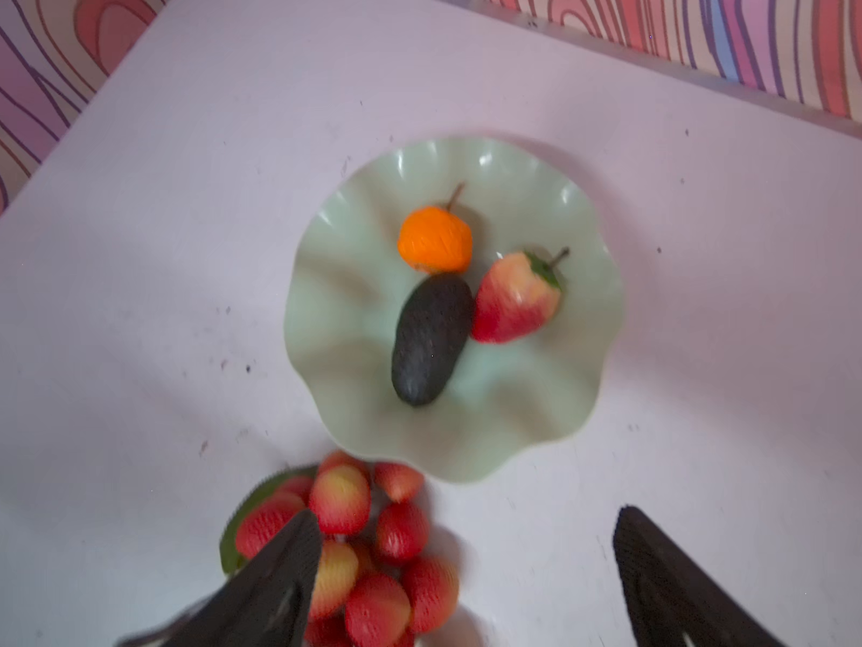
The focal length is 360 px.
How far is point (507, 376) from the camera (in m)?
0.281
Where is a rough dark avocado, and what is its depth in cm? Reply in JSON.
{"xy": [434, 327], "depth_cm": 24.9}
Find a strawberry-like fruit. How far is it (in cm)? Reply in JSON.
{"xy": [520, 290], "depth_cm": 24.8}
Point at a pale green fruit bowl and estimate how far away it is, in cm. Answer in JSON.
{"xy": [520, 394], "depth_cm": 26.1}
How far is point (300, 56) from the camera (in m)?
0.393
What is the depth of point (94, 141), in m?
0.390
